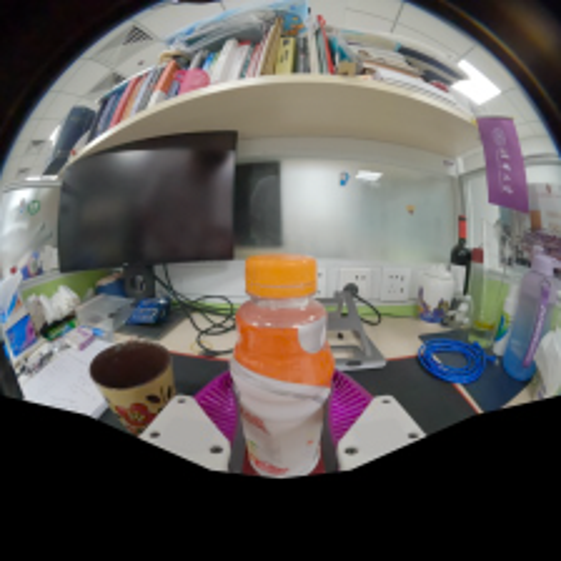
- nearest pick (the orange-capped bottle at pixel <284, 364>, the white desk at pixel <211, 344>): The orange-capped bottle
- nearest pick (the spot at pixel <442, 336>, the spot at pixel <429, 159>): The spot at pixel <442, 336>
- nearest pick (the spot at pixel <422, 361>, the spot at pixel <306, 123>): The spot at pixel <422, 361>
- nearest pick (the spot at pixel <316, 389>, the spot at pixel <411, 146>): The spot at pixel <316, 389>
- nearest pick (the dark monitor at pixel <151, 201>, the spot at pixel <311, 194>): The dark monitor at pixel <151, 201>
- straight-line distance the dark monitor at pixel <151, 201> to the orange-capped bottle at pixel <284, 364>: 49.7 centimeters
